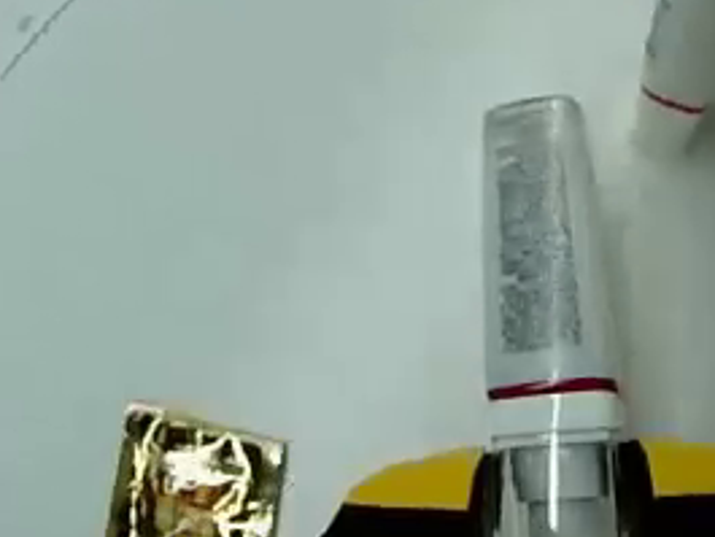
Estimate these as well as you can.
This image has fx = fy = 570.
The spot at <227, 225>: less than 300 millimeters from camera? Answer: yes
Looking at this photo, what's the depth of the gold foil sachet at <198, 503> (mm)? Use a full sentence. Answer: Seen from the camera, the gold foil sachet at <198, 503> lies at a depth of 184 millimeters.
Do you think the white round table at <187, 76> or the spot at <665, 271> is closer to the camera? Use a full sentence. Answer: The nearer to the camera, of the white round table at <187, 76> and the spot at <665, 271>, is the spot at <665, 271>.
How far are the gold foil sachet at <198, 503> and the white round table at <187, 76> from each other (mm)? Reply in plain English. Answer: Straight-line distance, the gold foil sachet at <198, 503> to the white round table at <187, 76>: 190 millimeters.
What's the distance from my viewpoint to the spot at <308, 508> (mm)? Use a full sentence. Answer: The z-distance from the camera to the spot at <308, 508> is 176 millimeters.
Measure how much further back the spot at <66, 60> is relative to the spot at <524, 349>. Give it in mm. Use a full sentence. Answer: Taking the spot at <524, 349> as the reference, the spot at <66, 60> is farther away by 182 millimeters.
How far from the camera would you say the spot at <446, 260> is (mm)? Use a full sentence. Answer: The estimated depth of the spot at <446, 260> from the camera is 196 millimeters.
